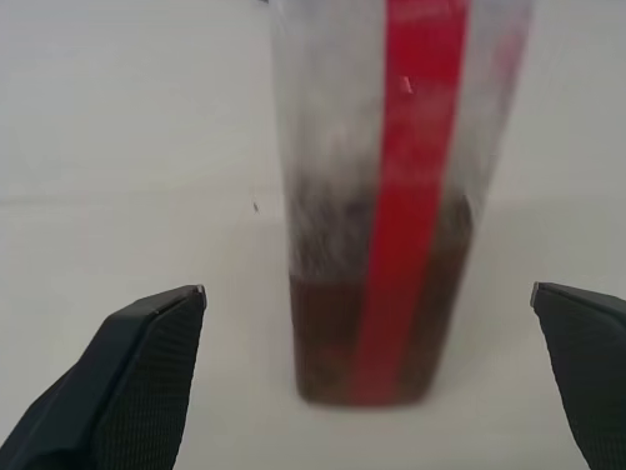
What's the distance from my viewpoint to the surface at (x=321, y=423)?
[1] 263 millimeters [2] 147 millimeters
2
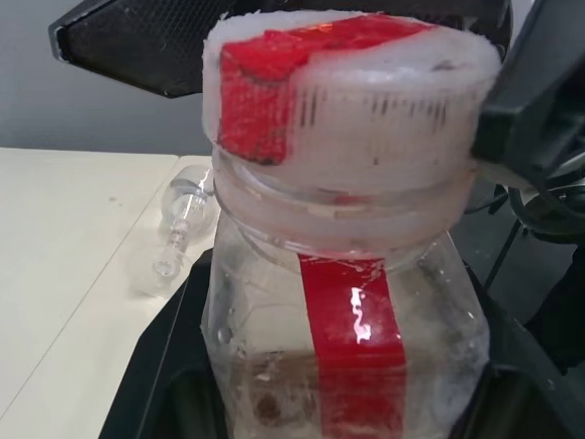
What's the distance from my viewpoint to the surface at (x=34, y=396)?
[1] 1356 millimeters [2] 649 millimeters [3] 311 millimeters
3
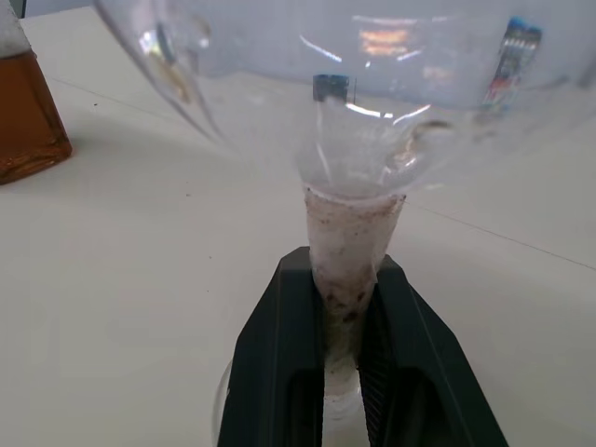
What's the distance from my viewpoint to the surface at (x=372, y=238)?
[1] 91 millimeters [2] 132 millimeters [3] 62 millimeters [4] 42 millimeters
3
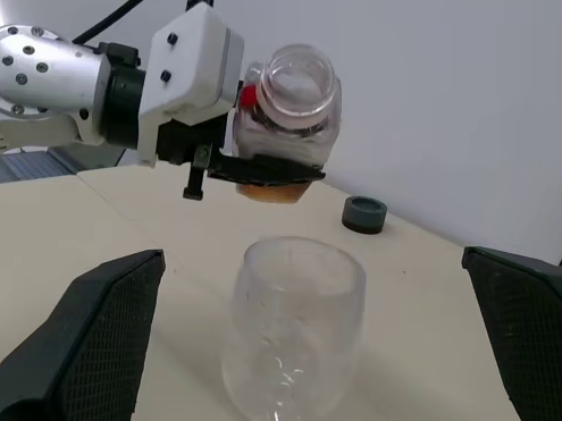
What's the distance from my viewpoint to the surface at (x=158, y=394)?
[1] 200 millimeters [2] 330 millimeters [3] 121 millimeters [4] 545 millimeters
2
